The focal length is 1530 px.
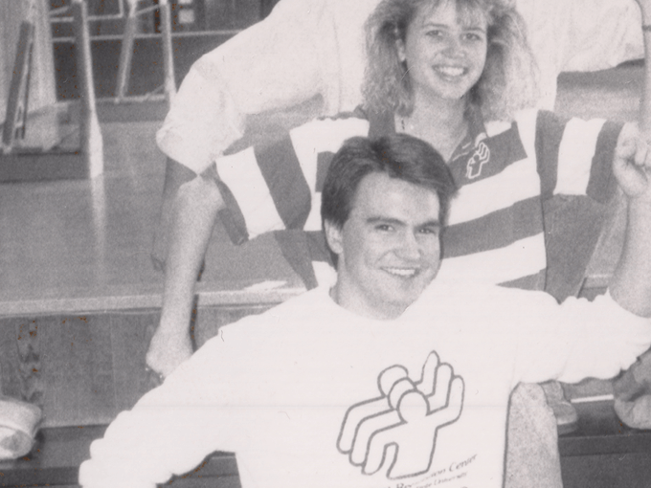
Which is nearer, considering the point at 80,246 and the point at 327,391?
the point at 327,391

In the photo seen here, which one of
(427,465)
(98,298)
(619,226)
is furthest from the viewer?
(619,226)

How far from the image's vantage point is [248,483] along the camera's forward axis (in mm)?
2178

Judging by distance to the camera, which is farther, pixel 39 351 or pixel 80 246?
pixel 80 246

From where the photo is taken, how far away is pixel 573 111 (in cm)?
1750

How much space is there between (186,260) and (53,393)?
902mm

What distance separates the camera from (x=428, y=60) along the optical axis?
238 centimetres

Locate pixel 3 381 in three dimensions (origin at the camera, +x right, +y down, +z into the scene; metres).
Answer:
(-0.72, 0.31, 3.52)

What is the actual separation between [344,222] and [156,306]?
1345 millimetres

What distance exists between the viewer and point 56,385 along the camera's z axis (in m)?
3.51

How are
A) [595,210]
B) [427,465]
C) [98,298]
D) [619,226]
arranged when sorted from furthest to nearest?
[619,226] → [98,298] → [595,210] → [427,465]

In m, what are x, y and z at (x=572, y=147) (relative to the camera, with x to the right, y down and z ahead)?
(0.40, -0.16, 2.48)

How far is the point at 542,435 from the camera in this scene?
2476mm

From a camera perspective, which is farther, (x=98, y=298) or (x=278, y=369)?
(x=98, y=298)

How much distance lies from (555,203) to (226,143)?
682mm

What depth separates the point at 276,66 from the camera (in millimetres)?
2998

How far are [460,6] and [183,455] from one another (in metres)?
0.81

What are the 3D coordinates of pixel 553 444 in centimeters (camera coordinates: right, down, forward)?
(37, 33, 250)

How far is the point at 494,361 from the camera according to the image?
222cm

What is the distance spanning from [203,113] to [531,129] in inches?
28.6

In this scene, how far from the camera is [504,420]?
220 centimetres

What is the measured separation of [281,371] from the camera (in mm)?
2186

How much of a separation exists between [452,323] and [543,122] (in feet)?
1.51
